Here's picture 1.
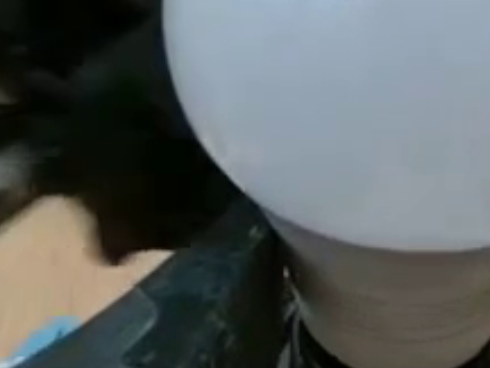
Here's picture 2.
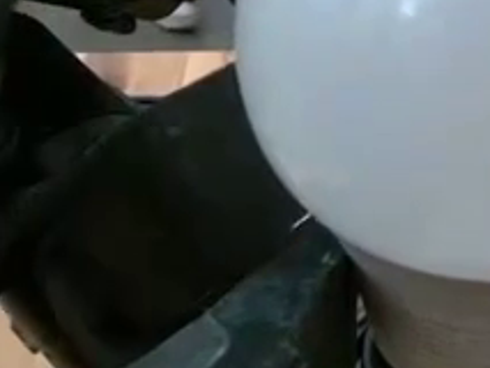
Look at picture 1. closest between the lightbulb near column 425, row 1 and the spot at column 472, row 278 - the lightbulb near column 425, row 1
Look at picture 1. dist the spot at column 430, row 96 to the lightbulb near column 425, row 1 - 9 millimetres
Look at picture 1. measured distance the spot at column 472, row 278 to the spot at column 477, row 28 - 32 millimetres
